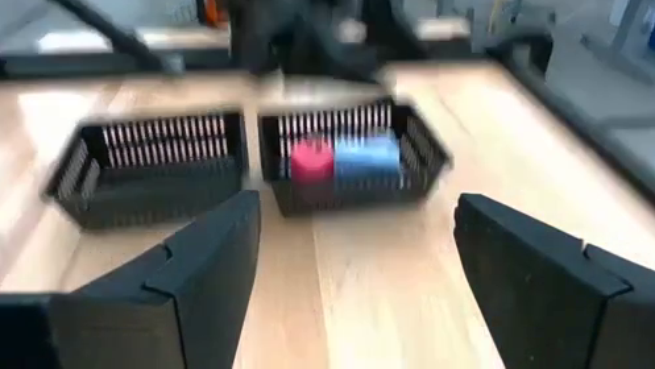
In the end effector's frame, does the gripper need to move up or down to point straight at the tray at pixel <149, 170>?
Down.
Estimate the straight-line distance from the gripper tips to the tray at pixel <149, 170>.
Around 34.5 cm.
